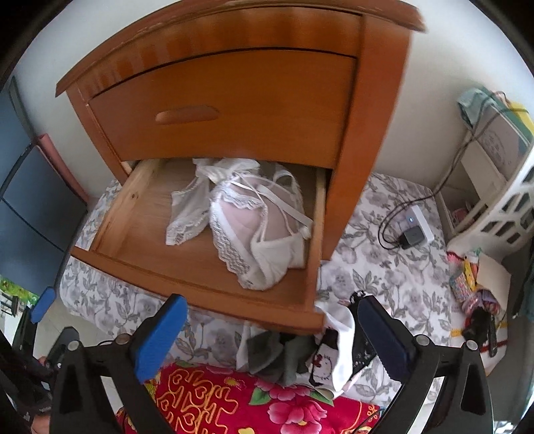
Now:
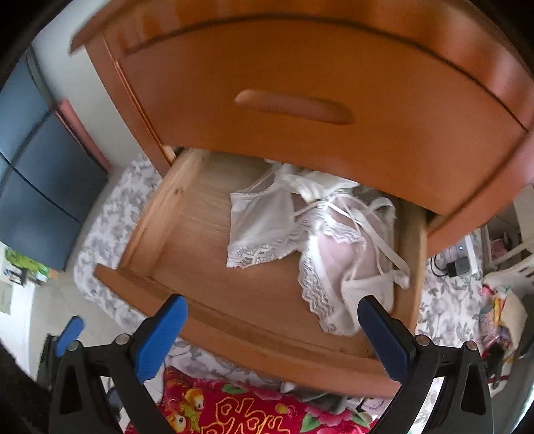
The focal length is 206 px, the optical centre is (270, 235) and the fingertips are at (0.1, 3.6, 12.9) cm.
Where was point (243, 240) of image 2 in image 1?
[176, 221]
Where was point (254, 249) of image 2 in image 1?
[183, 226]
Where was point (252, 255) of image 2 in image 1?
[182, 231]
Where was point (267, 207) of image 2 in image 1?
[193, 196]
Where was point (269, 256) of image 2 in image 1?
[194, 230]
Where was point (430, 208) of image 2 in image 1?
[313, 163]
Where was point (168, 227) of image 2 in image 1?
[128, 223]
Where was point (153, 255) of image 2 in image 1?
[117, 244]
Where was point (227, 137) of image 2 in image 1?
[157, 147]
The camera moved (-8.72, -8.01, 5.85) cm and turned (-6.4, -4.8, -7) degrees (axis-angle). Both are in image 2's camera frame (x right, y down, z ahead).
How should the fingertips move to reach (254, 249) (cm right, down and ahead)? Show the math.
Match in image 1: (183, 226)
Lens distortion: small
Corrected for the turn = (183, 226) rotated by (6.4, 4.8, 7) degrees = (205, 194)
Parallax in y = 194 - 249 = -55 px
Pixels from centre = 194 - 235 = -41 px
Depth = (focal length × move down - pixels from centre × move ahead) / parallax = (206 × (-8.01) - (-41) × 5.85) / (-55) = (-1650.06 - (-239.85)) / (-55) = -1410.21 / (-55) = 25.6 cm
Right of the camera = (x - centre x) × depth / focal length = (254 - 270) × 25.6 / 206 = -2.0 cm
Down from the camera = (y - centre y) × depth / focal length = (249 - 235) × 25.6 / 206 = 1.7 cm
Offset = (right, down, depth) - fingertips = (-2.0, 1.7, 25.6) - (0.1, 3.6, 12.9) = (-2.1, -1.9, 12.7) cm
If I closed now, would that point be between the fingertips? no
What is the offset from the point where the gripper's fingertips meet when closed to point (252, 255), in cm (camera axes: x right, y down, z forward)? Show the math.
Match in image 1: (182, 231)
Lens distortion: small
Corrected for the turn = (182, 231) rotated by (6.4, 4.8, 7) degrees = (203, 199)
Parallax in y = 199 - 255 = -56 px
Pixels from centre = 199 - 235 = -36 px
Depth = (focal length × move down - pixels from centre × move ahead) / parallax = (206 × (-8.01) - (-36) × 5.85) / (-56) = (-1650.06 - (-210.6)) / (-56) = -1439.46 / (-56) = 25.7 cm
Right of the camera = (x - centre x) × depth / focal length = (252 - 270) × 25.7 / 206 = -2.2 cm
Down from the camera = (y - centre y) × depth / focal length = (255 - 235) × 25.7 / 206 = 2.5 cm
Offset = (right, down, depth) - fingertips = (-2.2, 2.5, 25.7) - (0.1, 3.6, 12.9) = (-2.3, -1.1, 12.8) cm
If I closed now, would that point be between the fingertips? no
